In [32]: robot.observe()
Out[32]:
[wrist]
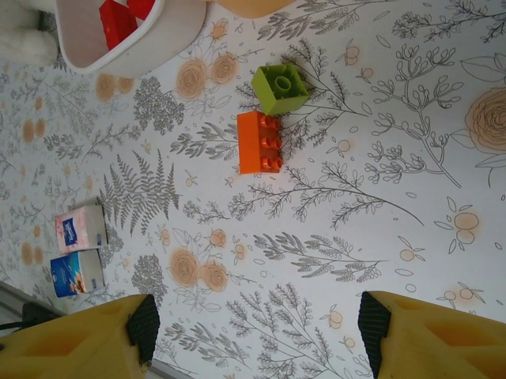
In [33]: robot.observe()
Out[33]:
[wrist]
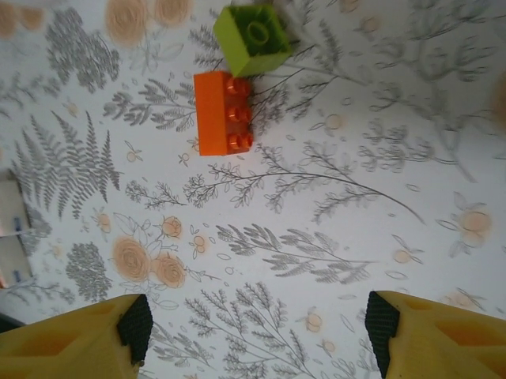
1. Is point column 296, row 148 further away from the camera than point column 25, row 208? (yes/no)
No.
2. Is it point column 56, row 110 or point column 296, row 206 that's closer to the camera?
Point column 296, row 206 is nearer.
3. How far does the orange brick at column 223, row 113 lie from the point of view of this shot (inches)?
The camera is 6.9 in from the orange brick at column 223, row 113.
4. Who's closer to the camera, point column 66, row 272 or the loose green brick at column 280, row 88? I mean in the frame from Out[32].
I'd say the loose green brick at column 280, row 88.
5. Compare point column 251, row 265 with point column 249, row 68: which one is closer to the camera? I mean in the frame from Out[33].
Point column 249, row 68, it seems.
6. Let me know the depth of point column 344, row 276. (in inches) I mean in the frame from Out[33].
It's about 7.8 in away.
